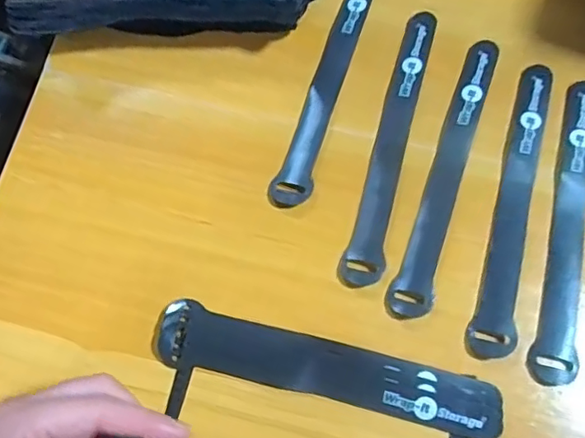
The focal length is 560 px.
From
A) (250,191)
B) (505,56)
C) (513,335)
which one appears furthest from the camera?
(505,56)

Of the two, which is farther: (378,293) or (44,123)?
(44,123)

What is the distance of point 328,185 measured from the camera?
0.37 meters

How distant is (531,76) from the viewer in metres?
0.41

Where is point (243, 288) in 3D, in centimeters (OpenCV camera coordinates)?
(-3.1, 4.4, 34.9)

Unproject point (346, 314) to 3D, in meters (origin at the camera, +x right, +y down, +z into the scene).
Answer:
(0.033, 0.059, 0.344)

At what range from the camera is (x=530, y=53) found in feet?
1.37

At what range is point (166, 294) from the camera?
1.137 ft

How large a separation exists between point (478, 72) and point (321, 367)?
235 millimetres

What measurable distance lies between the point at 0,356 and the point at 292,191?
0.689 feet

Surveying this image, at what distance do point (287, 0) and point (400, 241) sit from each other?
0.584 ft

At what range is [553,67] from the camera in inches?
16.26

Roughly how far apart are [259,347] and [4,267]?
0.17 metres

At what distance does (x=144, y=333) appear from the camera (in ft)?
1.11

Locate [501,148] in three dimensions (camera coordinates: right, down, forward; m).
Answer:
(0.139, -0.047, 0.388)

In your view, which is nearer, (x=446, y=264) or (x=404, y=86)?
(x=446, y=264)

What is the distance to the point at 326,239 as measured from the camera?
1.184 ft

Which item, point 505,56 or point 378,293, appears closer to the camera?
point 378,293

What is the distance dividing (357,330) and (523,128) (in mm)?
182

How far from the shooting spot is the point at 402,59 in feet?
1.35

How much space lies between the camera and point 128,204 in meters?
0.37

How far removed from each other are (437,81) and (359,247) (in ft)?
0.45

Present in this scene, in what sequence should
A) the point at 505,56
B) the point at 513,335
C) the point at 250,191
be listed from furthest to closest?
the point at 505,56, the point at 250,191, the point at 513,335
